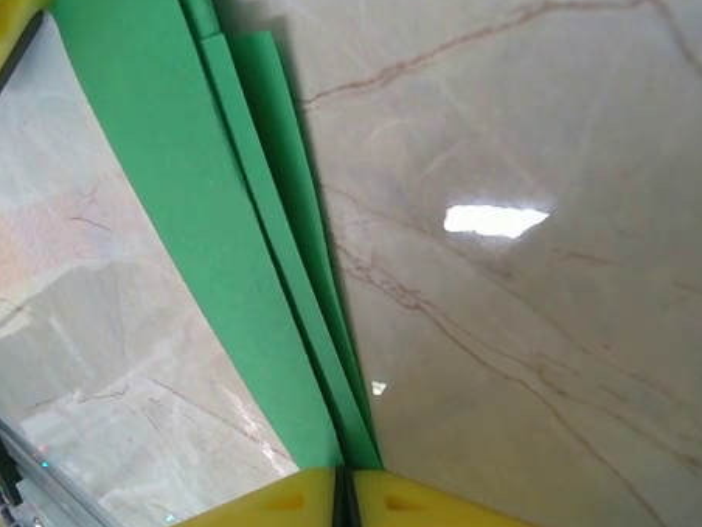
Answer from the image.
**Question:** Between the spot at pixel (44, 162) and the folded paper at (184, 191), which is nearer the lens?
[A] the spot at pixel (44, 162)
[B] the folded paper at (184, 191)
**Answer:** B

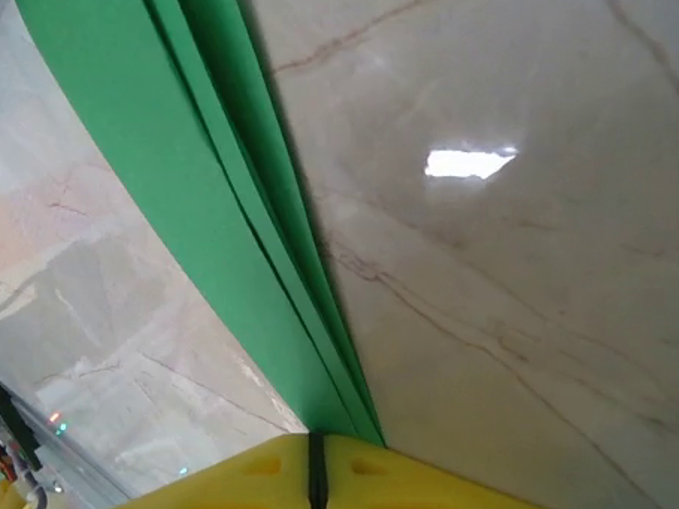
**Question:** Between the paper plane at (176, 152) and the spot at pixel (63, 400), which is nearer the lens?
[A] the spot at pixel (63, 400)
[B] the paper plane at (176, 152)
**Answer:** B

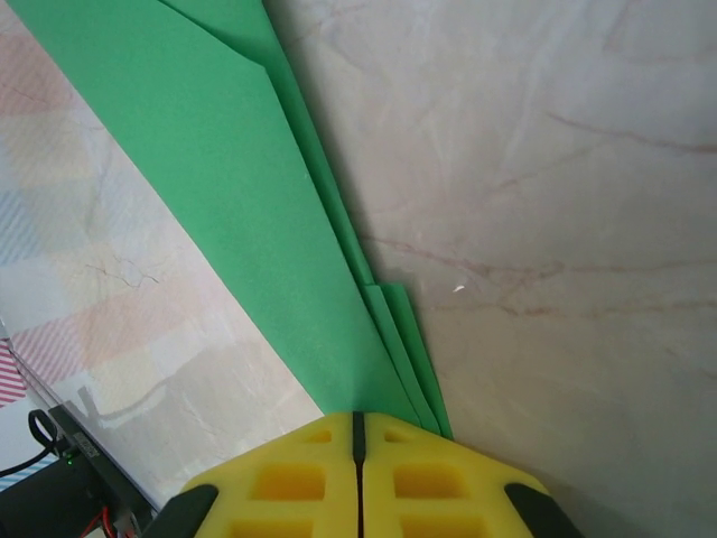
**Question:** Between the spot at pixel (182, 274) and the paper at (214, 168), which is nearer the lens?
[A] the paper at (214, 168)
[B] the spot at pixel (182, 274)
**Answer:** A

